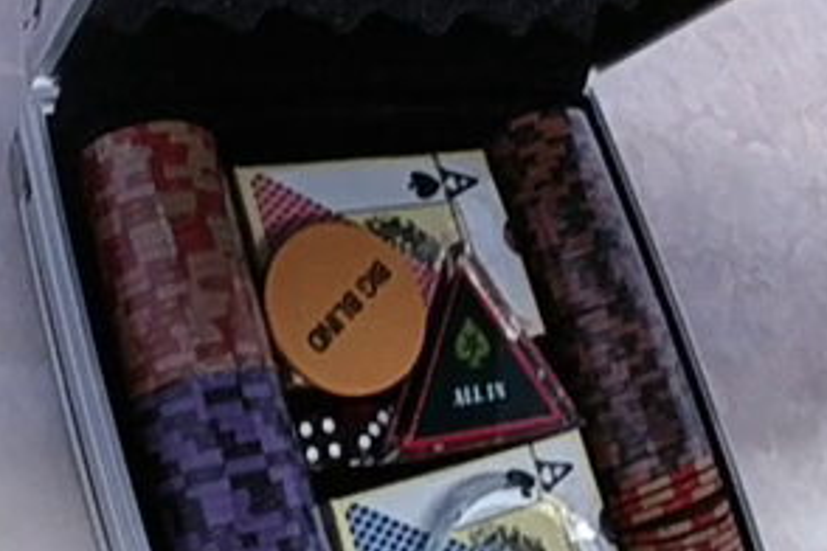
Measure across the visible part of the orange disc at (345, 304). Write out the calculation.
Real size ≈ 4.9 cm
Edge pixels: (345, 223), (345, 394)
Size in the image = 394 - 223 = 171 px
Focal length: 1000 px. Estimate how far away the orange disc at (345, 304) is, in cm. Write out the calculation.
Distance from the camera = focal length · real size / size in the image = 1000 · 4.9 / 171 = 28.7 cm
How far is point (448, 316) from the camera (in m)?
0.288
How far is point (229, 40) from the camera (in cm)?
27.0
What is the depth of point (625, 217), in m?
0.328
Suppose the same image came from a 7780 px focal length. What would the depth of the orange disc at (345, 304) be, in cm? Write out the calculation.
Distance from the camera = focal length · real size / size in the image = 7780 · 4.9 / 171 = 222.9 cm
